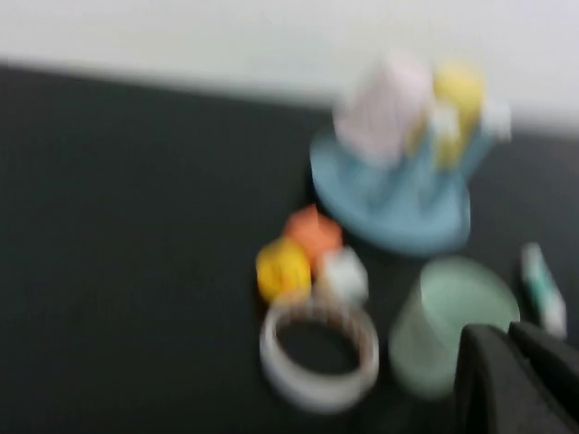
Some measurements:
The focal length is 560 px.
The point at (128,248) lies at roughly 47.8 cm from the camera.
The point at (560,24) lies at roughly 80.6 cm from the camera.
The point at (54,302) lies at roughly 41.8 cm from the camera.
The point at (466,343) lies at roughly 11.4 cm from the camera.
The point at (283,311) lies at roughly 46.8 cm from the camera.
